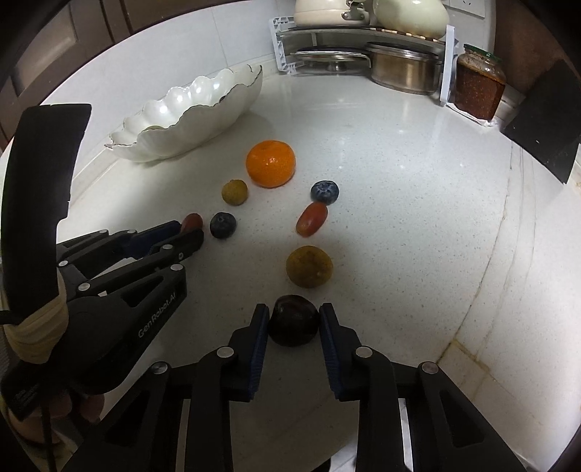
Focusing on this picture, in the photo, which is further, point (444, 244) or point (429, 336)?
point (444, 244)

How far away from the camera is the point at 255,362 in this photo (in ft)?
0.257

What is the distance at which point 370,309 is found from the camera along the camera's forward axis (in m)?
0.128

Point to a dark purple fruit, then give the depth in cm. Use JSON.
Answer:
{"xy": [294, 325], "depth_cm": 11.0}

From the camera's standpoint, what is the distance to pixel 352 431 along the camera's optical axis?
9.0 cm

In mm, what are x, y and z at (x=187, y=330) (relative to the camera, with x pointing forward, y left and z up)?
(136, 74, -56)

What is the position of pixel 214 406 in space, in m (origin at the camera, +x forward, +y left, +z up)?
(0.051, 0.023, -0.046)

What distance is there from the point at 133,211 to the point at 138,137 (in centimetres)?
9.1

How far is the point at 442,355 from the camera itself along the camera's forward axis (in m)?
0.103

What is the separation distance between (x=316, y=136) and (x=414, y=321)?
221 mm

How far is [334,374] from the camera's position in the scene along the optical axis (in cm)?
7.3

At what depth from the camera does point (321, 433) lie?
0.092 m

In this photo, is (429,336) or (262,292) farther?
(262,292)

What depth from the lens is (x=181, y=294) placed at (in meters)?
0.101

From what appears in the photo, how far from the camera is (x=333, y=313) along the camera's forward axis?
10.8 centimetres

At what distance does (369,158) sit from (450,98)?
1.027 ft

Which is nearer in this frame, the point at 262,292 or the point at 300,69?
the point at 262,292

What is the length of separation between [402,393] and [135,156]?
1.155ft
